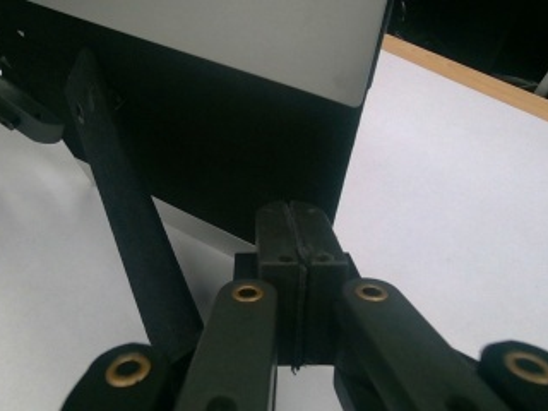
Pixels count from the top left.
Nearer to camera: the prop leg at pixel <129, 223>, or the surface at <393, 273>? The prop leg at pixel <129, 223>
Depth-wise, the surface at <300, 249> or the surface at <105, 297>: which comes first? The surface at <300, 249>
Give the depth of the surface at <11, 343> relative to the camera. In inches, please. 6.3 in
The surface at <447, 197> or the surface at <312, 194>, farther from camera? The surface at <447, 197>
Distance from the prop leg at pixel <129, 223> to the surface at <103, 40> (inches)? 2.4 in
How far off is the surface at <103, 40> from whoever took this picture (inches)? 4.6 in
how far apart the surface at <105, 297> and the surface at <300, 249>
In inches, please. 5.4 in
